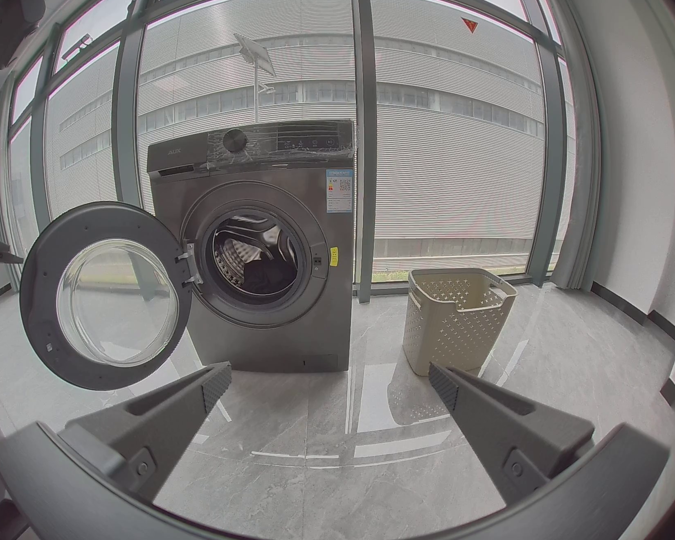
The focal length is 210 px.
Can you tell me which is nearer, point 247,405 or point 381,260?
point 247,405

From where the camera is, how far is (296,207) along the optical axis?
20.22 inches

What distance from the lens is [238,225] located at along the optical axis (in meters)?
0.544

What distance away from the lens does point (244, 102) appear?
0.871 m

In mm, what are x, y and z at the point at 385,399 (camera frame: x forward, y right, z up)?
(661, 166, -442)

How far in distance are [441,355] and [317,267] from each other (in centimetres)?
53.3

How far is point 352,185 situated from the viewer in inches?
19.74

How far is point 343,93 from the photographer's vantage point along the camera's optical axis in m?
0.903

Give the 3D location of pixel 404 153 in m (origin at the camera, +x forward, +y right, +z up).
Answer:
(1.006, 0.360, 0.609)

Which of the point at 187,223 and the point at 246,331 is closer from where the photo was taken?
the point at 187,223

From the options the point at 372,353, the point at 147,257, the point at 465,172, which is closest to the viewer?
the point at 147,257

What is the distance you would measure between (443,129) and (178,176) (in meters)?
1.248

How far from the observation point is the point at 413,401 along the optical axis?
0.645 meters

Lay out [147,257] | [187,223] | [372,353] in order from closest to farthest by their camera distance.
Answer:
[147,257] → [187,223] → [372,353]

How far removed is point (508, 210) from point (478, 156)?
0.457 m

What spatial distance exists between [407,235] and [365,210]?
339 millimetres

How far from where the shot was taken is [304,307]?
0.634 meters

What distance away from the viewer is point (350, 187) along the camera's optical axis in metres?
0.503

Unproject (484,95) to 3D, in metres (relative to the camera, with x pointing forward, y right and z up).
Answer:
(0.870, 0.895, 1.013)

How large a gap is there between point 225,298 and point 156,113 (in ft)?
4.164

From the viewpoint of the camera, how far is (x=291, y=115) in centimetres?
92.9

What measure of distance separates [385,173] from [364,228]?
0.318 metres

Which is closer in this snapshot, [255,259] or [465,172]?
[255,259]
